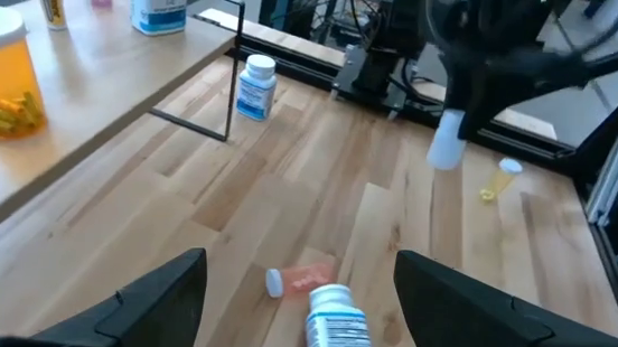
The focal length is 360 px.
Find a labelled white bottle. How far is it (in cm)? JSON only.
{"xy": [340, 338], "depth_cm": 29.0}
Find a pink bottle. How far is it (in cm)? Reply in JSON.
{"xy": [301, 275], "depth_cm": 35.9}
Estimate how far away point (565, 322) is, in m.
0.065
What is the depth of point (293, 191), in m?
0.454
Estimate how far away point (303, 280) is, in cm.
35.8
